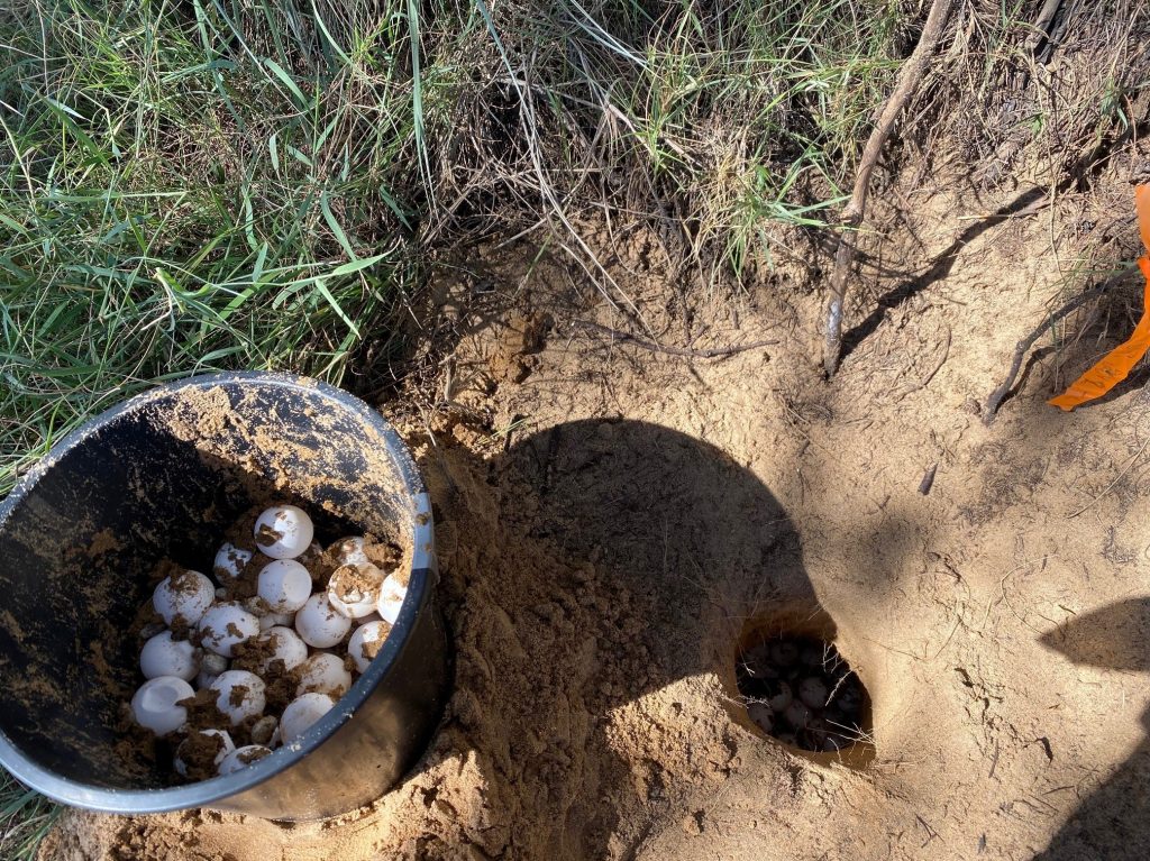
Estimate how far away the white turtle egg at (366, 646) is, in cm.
67.0
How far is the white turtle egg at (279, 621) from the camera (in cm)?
70.0
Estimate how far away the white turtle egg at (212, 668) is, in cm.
68.2
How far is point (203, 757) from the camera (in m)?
0.63
